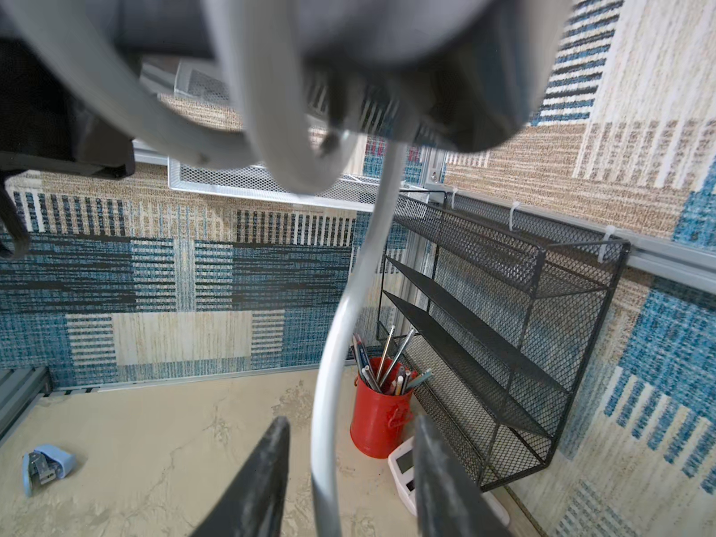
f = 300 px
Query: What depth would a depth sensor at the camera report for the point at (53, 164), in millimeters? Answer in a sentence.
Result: Its depth is about 121 mm.
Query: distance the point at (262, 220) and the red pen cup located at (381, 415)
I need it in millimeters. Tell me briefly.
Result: About 399 mm apart.
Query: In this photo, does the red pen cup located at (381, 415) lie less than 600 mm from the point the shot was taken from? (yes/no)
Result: yes
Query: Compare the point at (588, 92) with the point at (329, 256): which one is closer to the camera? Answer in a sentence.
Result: It's the point at (588, 92).
